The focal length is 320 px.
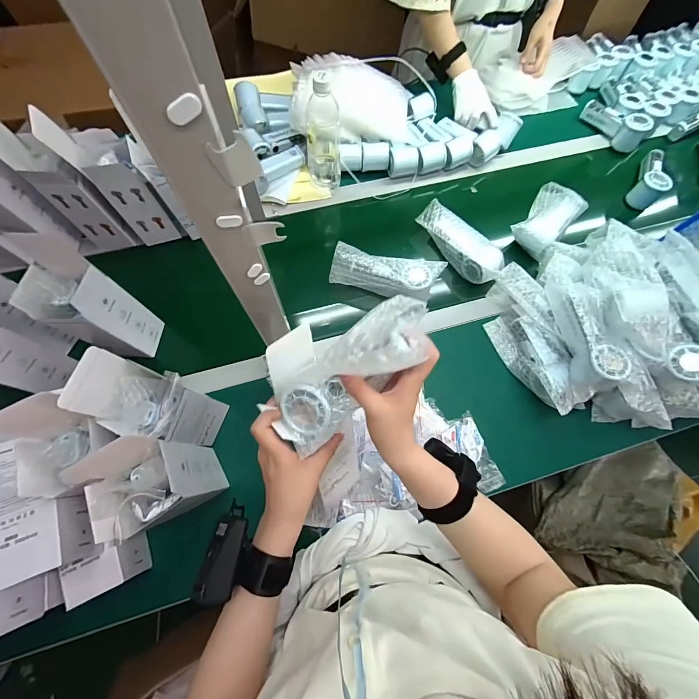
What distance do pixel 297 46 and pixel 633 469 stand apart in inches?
62.24

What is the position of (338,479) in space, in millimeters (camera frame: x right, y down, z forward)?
(-14, 172, 429)

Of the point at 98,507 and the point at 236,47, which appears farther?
the point at 236,47

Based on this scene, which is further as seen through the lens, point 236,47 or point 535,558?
point 236,47

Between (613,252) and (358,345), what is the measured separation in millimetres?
538

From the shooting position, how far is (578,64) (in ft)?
2.654

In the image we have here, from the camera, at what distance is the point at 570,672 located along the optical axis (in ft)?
0.486

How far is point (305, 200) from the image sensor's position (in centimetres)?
71.2

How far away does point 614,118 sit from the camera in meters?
0.768

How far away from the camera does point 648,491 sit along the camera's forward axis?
0.750 meters

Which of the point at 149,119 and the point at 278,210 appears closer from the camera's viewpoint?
the point at 149,119

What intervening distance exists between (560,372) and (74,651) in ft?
5.204

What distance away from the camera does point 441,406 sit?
732mm

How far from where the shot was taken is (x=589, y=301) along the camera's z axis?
1.751ft

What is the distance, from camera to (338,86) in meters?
0.694

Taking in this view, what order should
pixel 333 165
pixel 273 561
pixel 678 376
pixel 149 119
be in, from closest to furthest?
pixel 149 119 < pixel 273 561 < pixel 678 376 < pixel 333 165

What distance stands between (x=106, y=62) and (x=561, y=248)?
2.312 feet

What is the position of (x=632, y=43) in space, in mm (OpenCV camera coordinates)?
(756, -817, 863)

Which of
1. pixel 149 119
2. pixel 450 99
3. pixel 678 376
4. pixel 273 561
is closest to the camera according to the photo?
pixel 149 119

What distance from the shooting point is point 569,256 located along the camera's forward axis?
60.7 centimetres

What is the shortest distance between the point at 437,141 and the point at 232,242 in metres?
0.677

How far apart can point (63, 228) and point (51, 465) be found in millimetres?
486

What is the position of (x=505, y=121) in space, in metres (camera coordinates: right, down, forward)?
(0.349, -0.509, 0.724)
